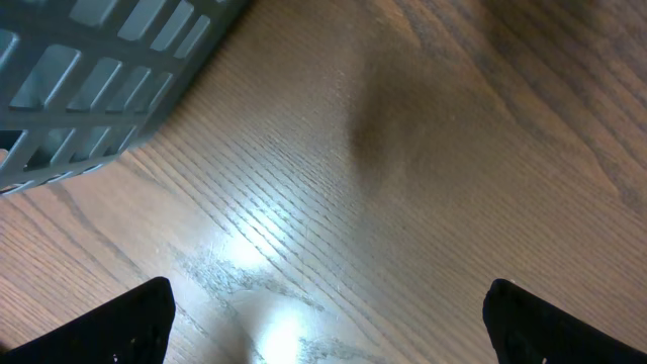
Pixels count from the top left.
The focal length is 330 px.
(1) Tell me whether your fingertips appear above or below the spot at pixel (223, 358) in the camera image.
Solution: above
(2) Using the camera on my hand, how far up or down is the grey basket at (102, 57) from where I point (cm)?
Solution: up by 6.1 cm
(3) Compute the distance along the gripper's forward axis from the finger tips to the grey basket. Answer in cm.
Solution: 6.2 cm
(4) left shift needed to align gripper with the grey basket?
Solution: yes
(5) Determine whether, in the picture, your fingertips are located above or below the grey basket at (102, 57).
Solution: below
